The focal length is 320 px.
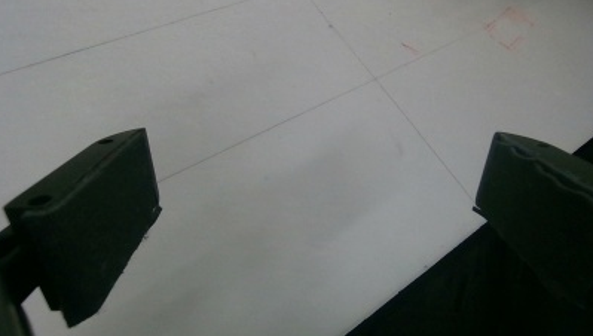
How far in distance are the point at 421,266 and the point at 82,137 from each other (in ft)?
0.605

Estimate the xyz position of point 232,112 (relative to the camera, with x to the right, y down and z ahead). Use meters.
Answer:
(-0.036, -0.031, 0.182)

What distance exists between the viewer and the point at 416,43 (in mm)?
229

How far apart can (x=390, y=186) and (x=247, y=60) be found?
11.4 cm

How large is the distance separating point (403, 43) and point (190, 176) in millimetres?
170

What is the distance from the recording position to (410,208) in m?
0.177

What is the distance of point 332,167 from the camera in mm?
179

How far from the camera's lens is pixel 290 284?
0.493 ft

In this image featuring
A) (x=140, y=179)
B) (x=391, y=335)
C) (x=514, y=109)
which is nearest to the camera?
(x=140, y=179)

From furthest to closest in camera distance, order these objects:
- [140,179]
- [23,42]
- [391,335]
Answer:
[23,42] > [391,335] > [140,179]

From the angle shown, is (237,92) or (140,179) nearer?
(140,179)

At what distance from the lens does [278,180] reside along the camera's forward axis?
17.0cm

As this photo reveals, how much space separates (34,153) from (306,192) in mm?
134

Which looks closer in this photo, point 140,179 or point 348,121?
point 140,179

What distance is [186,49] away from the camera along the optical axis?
19.3 centimetres

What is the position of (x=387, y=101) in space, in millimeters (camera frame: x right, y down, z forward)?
(57, -42, 204)

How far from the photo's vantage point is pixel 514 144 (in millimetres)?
75

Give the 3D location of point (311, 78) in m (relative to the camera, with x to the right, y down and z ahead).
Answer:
(0.009, -0.056, 0.201)

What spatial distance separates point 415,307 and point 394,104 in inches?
4.64

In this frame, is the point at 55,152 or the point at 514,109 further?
the point at 514,109

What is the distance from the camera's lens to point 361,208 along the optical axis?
0.172 metres

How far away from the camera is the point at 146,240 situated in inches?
5.82

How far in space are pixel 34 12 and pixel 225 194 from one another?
0.514ft
